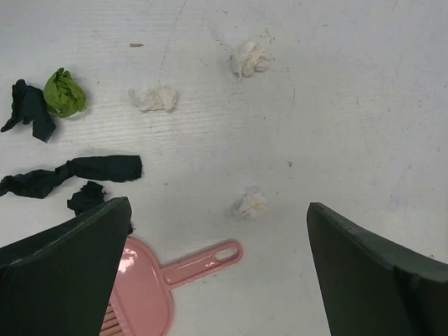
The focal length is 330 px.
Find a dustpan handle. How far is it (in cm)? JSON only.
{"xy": [210, 260], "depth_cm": 31.9}
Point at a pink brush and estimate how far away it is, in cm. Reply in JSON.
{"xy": [138, 320], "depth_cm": 31.1}
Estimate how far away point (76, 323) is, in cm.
10.2
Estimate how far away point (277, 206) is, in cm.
32.9
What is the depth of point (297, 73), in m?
0.326
